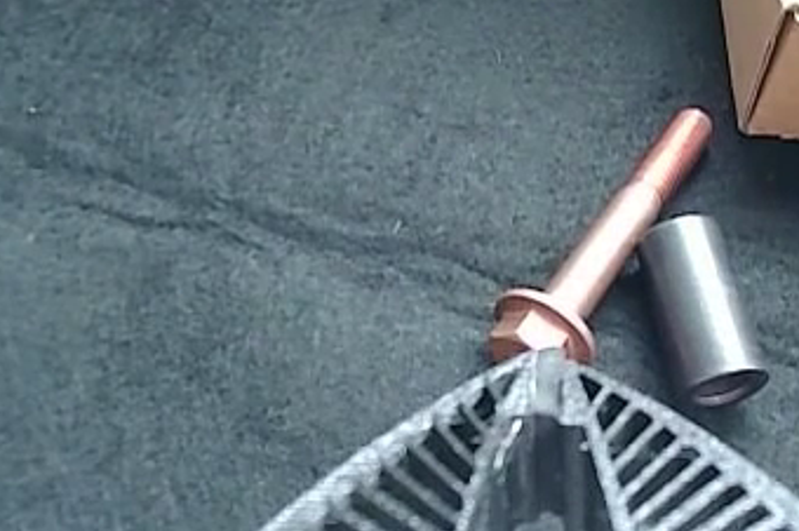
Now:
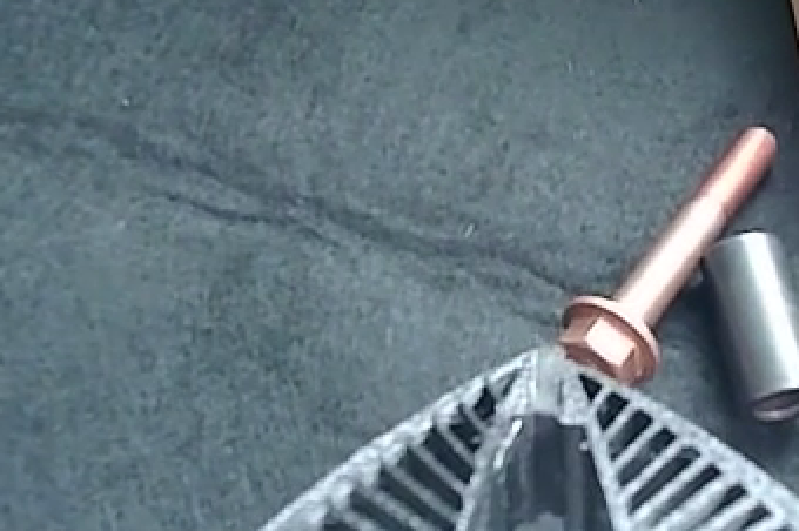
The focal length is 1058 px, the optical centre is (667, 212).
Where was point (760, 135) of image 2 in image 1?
[694, 116]
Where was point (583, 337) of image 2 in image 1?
[515, 330]
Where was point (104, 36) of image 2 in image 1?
[9, 42]
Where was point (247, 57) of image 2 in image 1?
[161, 57]
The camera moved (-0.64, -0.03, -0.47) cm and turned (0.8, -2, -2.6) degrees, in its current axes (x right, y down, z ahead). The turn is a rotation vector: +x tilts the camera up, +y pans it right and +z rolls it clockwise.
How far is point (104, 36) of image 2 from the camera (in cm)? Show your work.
Match in image 1: (9, 42)
Lens distortion: small
With the camera's turn undone = (9, 42) rotated by (-0.8, 2, 2.6) degrees = (68, 32)
Disparity in x = 68 - 104 = -36 px
Pixels from centre = 68 - 667 = -599 px
Depth = (focal length * move right - pixels from centre * move ahead) / disparity = (1058 * (-0.64) - (-599) * (-0.47)) / (-36) = (-677.12 - 281.53) / (-36) = -958.65 / (-36) = 26.6 cm
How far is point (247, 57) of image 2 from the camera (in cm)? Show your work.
Match in image 1: (161, 57)
Lens distortion: small
With the camera's turn undone = (161, 57) rotated by (-0.8, 2, 2.6) degrees = (214, 53)
Disparity in x = 214 - 247 = -33 px
Pixels from centre = 214 - 667 = -453 px
Depth = (focal length * move right - pixels from centre * move ahead) / disparity = (1058 * (-0.64) - (-453) * (-0.47)) / (-33) = (-677.12 - 212.91) / (-33) = -890.03 / (-33) = 27.0 cm
